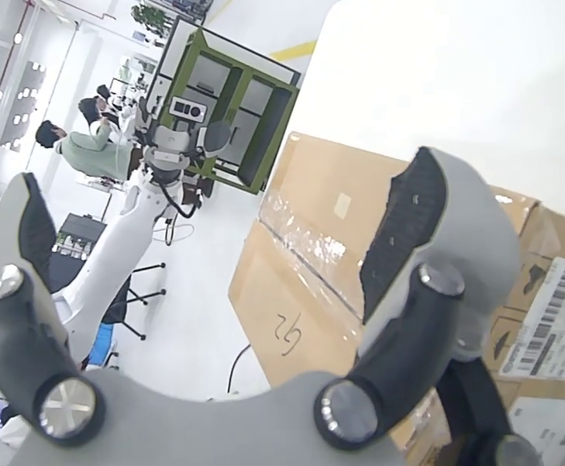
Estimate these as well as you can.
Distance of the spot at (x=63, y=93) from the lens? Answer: Its depth is about 557.2 centimeters.
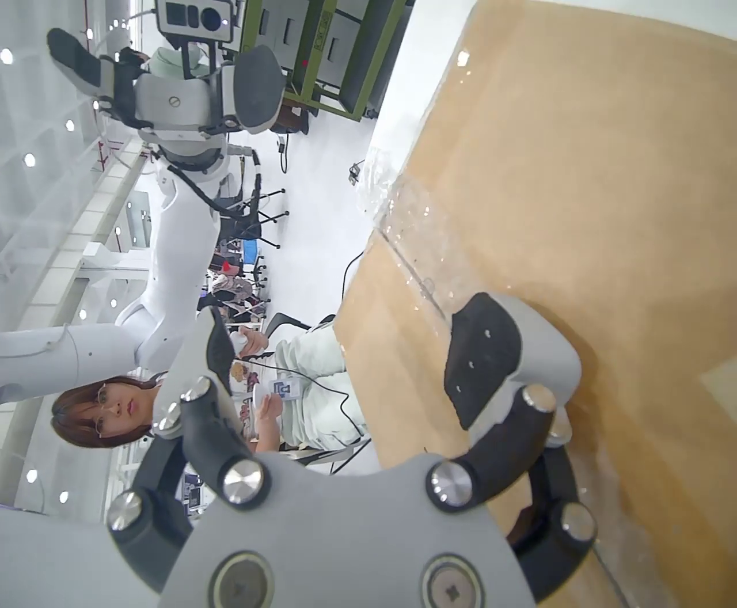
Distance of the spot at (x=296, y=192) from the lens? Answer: Its depth is about 300.9 centimeters.
